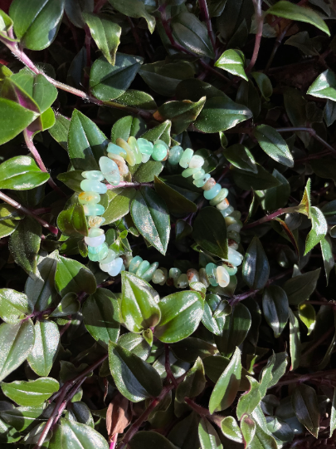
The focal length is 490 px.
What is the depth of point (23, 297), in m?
0.203
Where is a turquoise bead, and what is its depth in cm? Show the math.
Position in the image: (109, 170)
Edge pixels: (102, 156), (117, 185)
Size in pixels = √((117 - 102)² + (185 - 156)²) = 33 px
True size ≈ 1.2 cm
Distance = focal length × true size / size in pixels = 490 × 1.2 / 33 = 17.8 cm
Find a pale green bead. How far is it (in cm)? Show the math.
Position in the image: (135, 149)
Edge pixels: (130, 136), (139, 163)
Size in pixels = √((139 - 130)² + (163 - 136)²) = 28 px
True size ≈ 1.1 cm
Distance = focal length × true size / size in pixels = 490 × 1.1 / 28 = 19.2 cm
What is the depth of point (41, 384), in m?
0.202
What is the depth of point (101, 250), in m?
0.192
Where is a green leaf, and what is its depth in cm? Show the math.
Position in the image: (151, 218)
Edge pixels: (141, 187), (164, 254)
Size in pixels = √((164 - 141)² + (254 - 187)²) = 71 px
True size ≈ 2.8 cm
Distance = focal length × true size / size in pixels = 490 × 2.8 / 71 = 19.3 cm
